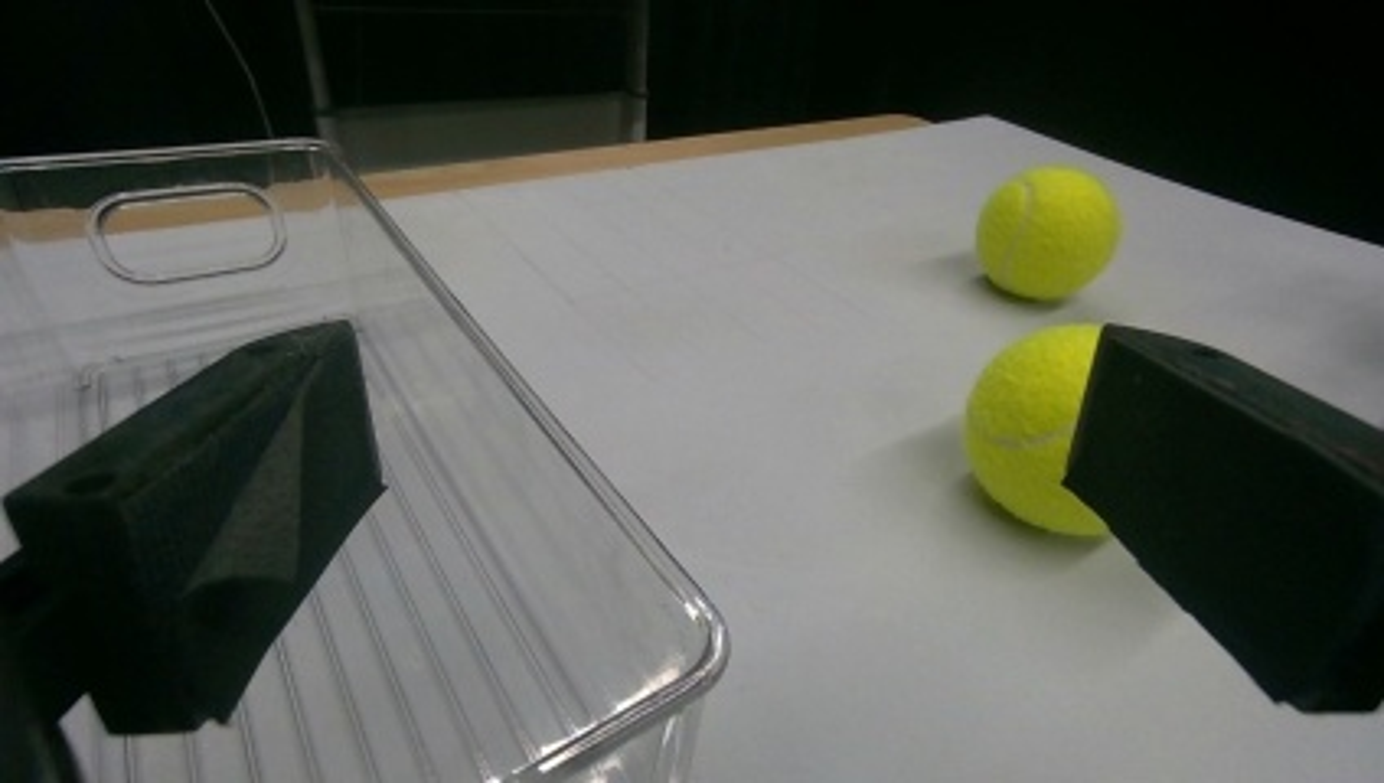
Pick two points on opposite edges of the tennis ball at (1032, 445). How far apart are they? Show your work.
True size ~ 5.9 cm
Endpoints: (1029, 335), (1035, 524)
Size in pixels = sqrt((1035 - 1029)**2 + (524 - 335)**2) = 189 px
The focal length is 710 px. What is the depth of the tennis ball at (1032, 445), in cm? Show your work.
Distance from the camera = focal length * true size / size in pixels = 710 * 5.9 / 189 = 22.2 cm
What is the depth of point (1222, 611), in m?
0.070
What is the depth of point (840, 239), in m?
0.409
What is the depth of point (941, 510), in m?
0.235
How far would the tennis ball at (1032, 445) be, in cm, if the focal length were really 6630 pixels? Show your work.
Distance from the camera = focal length * true size / size in pixels = 6630 * 5.9 / 189 = 207.0 cm
